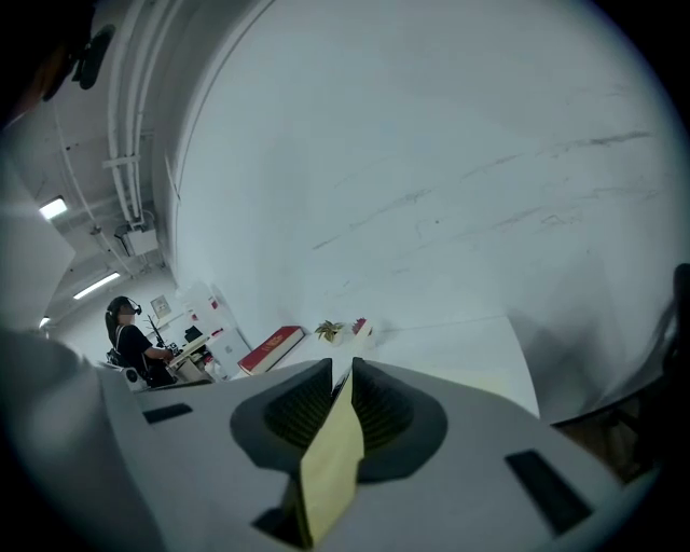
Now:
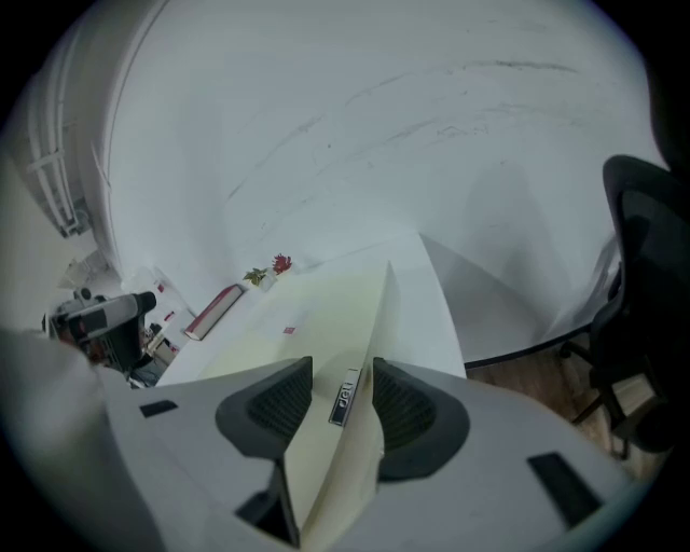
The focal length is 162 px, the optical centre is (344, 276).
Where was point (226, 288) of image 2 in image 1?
[287, 327]
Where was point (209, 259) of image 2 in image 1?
[276, 297]
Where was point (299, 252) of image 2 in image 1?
[379, 316]
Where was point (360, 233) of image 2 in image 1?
[450, 309]
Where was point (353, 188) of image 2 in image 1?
[452, 266]
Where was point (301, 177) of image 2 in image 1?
[399, 247]
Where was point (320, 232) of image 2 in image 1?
[408, 302]
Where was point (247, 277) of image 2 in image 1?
[320, 330]
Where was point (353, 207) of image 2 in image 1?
[448, 284]
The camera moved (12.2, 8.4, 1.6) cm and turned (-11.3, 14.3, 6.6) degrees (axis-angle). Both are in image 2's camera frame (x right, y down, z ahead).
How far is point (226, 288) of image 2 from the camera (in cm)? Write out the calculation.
Same point in image 1: (287, 327)
Lens distortion: too large to triangulate
Depth by eye ≈ 63.9 cm
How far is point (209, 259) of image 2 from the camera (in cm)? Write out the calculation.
Same point in image 1: (276, 297)
Lens distortion: too large to triangulate
Depth by eye ≈ 57.4 cm
